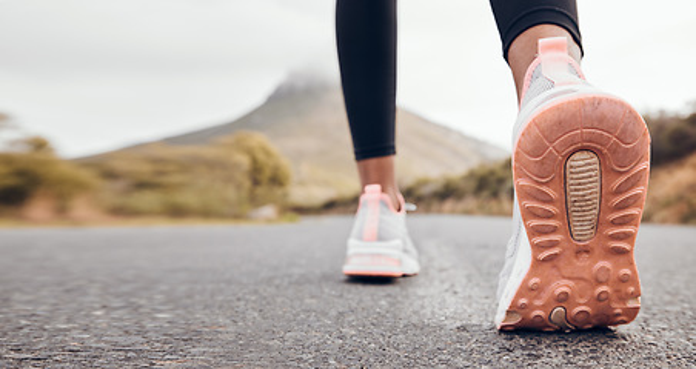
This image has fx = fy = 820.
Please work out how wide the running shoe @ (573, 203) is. 102 mm
